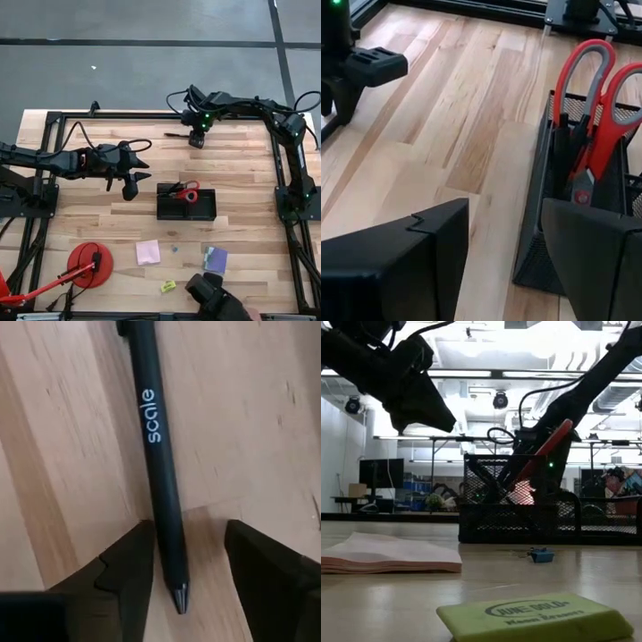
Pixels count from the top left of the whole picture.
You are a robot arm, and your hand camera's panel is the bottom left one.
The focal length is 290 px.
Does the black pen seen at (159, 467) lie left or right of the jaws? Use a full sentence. Relative to the gripper, the black pen seen at (159, 467) is on the left.
